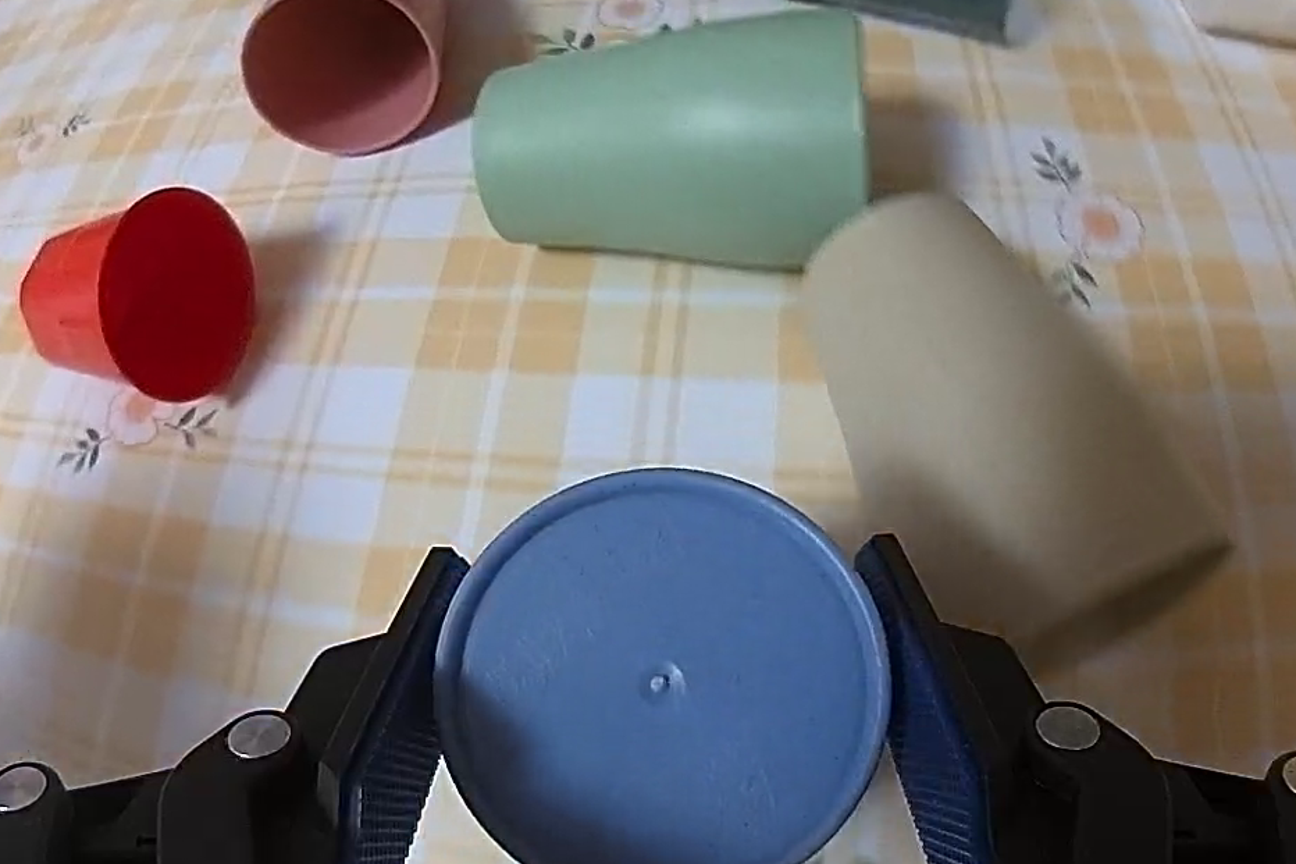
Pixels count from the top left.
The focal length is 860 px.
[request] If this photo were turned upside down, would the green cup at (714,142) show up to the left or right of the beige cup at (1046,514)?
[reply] Right.
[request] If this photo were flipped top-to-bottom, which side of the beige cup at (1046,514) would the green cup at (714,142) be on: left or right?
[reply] Left.
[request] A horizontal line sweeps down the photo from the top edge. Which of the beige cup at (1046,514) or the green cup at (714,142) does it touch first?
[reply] The green cup.
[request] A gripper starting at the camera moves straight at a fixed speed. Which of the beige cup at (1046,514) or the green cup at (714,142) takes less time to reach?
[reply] The beige cup.
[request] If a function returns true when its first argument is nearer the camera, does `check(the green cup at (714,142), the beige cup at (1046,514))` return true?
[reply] No.
